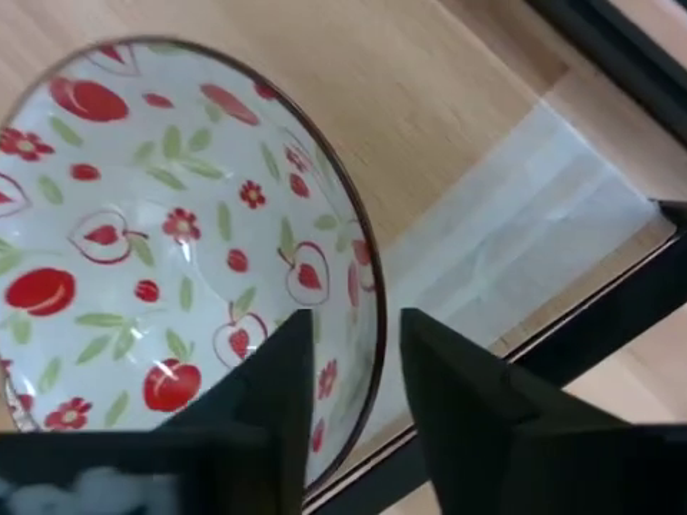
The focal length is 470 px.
Prompt: Under 17 centimetres from the camera, the point at [541, 163]? (yes/no)
Response: yes

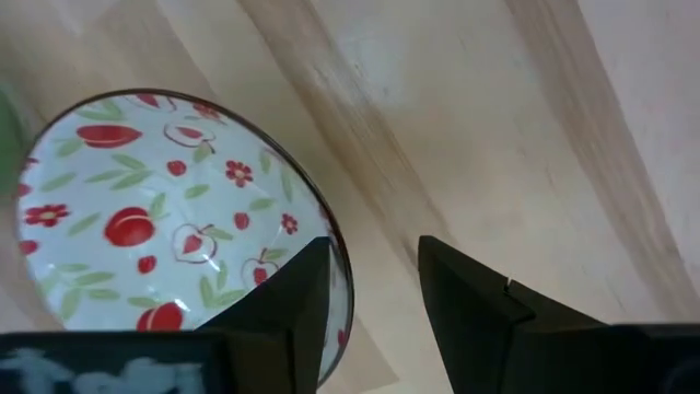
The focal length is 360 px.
Prompt: Under 6 centimetres from the camera, the point at [666, 78]? (yes/no)
Response: no

